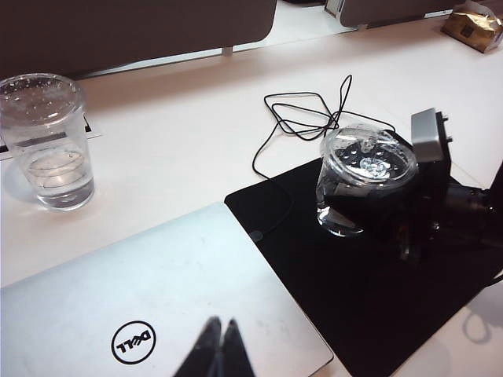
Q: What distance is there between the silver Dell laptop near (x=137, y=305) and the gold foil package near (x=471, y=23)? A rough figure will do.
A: approx. 105 cm
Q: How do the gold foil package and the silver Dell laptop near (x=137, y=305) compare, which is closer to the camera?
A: the silver Dell laptop
